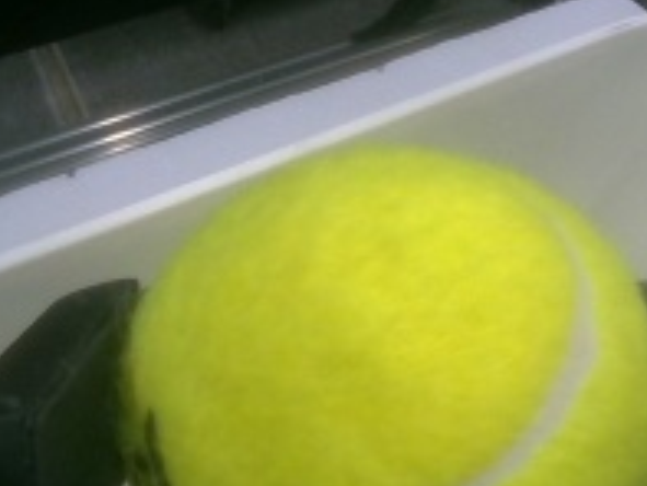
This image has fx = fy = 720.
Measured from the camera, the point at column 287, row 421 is 0.063 m away.
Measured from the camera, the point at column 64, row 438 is 0.068 m away.
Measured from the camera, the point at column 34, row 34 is 1.141 m away.
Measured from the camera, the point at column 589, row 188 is 0.191 m away.
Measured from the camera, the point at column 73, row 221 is 0.234 m away.
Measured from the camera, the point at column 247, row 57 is 1.269 m away.
